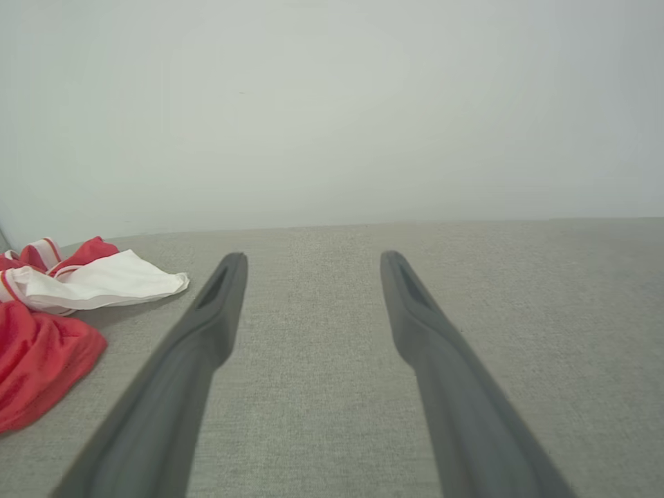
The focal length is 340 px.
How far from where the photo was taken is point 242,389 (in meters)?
0.24

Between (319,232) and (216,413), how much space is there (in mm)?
279

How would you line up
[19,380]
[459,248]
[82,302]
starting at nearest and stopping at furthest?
[19,380]
[82,302]
[459,248]

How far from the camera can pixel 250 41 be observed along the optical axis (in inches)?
20.49

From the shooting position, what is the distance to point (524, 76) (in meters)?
0.56

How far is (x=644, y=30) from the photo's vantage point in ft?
1.76

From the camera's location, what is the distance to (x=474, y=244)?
1.338ft

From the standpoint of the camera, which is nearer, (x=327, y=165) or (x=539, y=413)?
(x=539, y=413)

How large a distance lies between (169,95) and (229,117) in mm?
104

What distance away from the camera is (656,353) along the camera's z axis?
0.26 metres

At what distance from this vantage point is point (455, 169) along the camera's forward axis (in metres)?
0.64

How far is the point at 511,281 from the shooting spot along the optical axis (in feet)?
1.10

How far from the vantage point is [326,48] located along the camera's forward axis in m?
0.53

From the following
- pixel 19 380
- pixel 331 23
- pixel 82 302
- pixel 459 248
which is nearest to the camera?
pixel 19 380

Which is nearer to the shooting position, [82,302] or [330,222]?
[82,302]

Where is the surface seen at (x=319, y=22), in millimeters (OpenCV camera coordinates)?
(-19, -356, 513)

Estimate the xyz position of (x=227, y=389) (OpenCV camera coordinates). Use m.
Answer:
(-0.073, 0.098, 0.236)

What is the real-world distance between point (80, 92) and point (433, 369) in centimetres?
71.2

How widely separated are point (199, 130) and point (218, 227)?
0.19 m

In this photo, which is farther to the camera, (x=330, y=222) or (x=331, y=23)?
(x=330, y=222)

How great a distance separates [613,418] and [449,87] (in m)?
0.52

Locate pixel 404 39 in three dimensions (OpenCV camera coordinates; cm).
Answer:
(11.7, -33.7, 52.9)

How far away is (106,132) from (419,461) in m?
0.68
